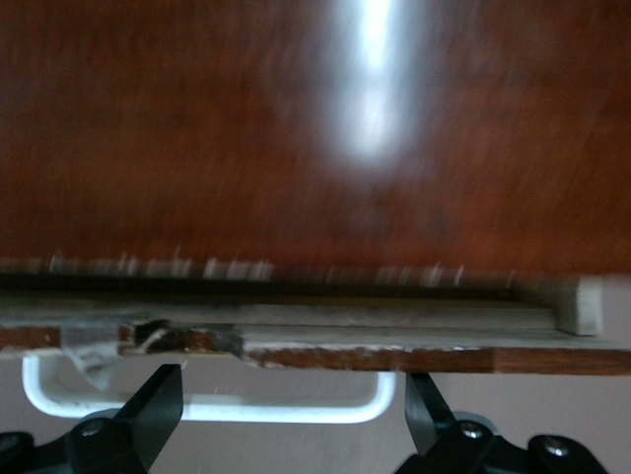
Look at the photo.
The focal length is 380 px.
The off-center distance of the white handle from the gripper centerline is 6 inches left.
